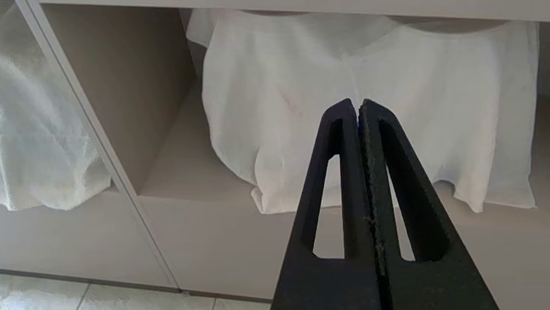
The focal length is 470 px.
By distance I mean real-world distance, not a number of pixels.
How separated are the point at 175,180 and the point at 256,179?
16.8 centimetres

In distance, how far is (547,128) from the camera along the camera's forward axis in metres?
0.902

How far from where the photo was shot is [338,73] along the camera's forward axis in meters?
0.712

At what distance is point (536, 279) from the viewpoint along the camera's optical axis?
0.889 m

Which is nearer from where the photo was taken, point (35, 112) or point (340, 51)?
point (340, 51)

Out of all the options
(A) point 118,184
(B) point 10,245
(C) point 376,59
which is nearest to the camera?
(C) point 376,59

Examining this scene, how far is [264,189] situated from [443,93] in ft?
1.128

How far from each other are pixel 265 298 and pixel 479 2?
2.763 ft

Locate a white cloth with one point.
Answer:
(375, 97)

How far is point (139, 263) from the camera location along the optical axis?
110.9 cm

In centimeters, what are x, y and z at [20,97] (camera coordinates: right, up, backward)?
(-45.6, 10.4, -88.4)

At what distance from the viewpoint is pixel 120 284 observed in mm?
1230

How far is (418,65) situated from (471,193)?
0.256m

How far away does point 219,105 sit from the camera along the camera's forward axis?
78.7cm

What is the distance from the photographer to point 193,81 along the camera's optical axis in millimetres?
1082

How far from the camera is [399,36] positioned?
648mm

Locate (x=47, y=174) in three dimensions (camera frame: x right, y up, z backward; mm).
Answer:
(-428, -35, -928)

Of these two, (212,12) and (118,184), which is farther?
(118,184)
